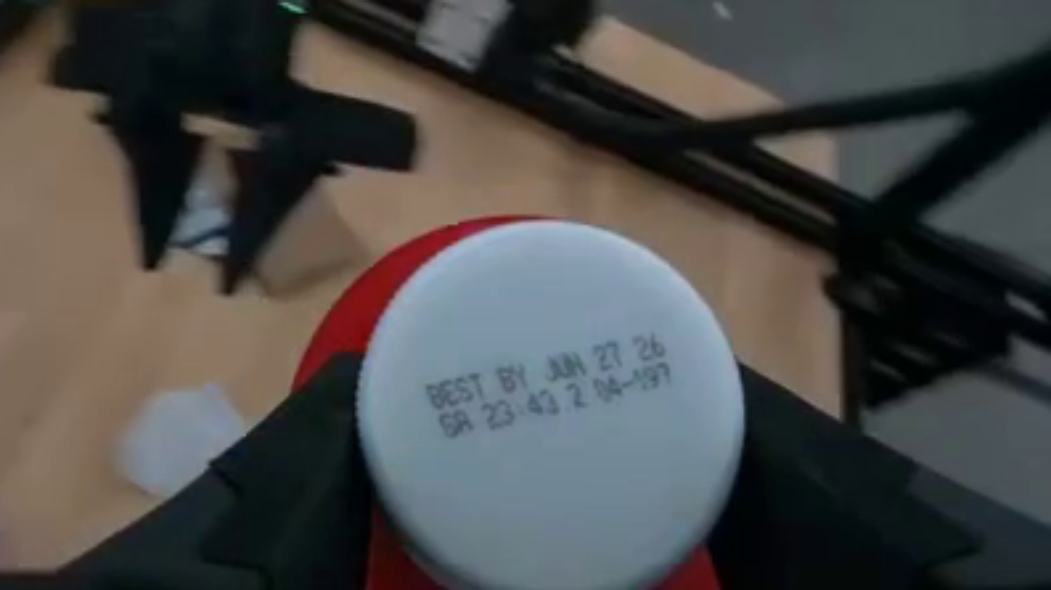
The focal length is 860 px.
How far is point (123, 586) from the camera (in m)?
0.039
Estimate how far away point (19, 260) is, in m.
0.545
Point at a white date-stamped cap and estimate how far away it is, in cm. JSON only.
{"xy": [549, 384], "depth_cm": 8.2}
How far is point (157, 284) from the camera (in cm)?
56.8
